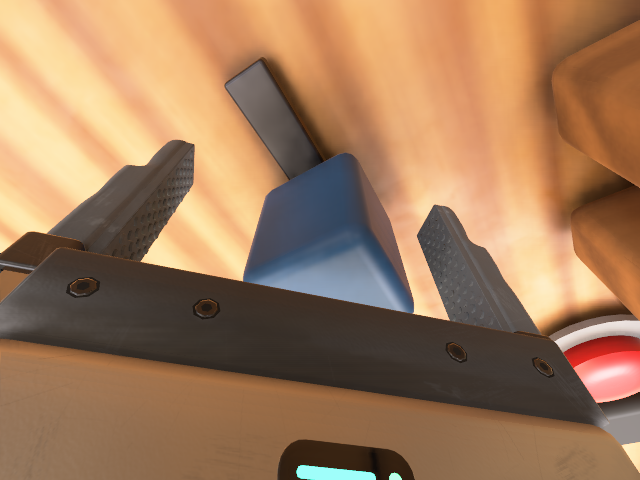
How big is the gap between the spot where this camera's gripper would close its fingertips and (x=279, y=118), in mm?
49

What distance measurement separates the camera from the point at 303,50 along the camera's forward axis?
157 mm

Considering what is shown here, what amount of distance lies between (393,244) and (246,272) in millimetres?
73

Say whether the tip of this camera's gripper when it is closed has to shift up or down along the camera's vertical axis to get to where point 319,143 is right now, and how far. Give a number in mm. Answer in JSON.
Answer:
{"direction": "up", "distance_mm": 34}

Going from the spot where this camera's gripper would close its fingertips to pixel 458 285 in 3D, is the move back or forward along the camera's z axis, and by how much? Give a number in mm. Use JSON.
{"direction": "back", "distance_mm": 31}

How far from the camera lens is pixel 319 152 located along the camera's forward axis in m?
0.181

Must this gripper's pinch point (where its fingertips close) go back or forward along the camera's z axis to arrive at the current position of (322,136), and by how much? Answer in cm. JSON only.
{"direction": "forward", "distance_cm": 3.2}

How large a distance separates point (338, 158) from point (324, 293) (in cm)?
7.4

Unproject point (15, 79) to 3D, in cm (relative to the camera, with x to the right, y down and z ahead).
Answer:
(-15.7, -8.3, 16.6)

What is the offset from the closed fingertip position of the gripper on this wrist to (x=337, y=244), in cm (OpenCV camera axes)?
(0.8, 2.3, -3.3)

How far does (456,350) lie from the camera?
0.217 ft

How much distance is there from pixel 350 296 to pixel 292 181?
0.252 feet

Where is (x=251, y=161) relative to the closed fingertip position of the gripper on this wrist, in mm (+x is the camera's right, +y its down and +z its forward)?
(-39, -25, 41)

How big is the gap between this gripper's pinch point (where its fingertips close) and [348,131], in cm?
5.3

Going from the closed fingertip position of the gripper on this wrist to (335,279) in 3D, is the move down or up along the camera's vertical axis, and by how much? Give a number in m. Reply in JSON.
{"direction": "down", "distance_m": 0.037}

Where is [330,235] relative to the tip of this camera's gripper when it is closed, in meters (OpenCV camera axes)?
(0.006, 0.020, -0.031)

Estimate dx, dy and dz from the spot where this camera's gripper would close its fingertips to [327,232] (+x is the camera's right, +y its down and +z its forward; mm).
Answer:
(5, 19, -30)

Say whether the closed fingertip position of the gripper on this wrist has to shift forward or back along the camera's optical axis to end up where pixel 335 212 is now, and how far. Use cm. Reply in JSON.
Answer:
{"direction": "back", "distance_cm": 2.2}

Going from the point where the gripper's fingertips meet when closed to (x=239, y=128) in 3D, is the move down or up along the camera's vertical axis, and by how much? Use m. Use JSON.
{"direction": "up", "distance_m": 0.041}

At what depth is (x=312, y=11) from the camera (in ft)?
0.485
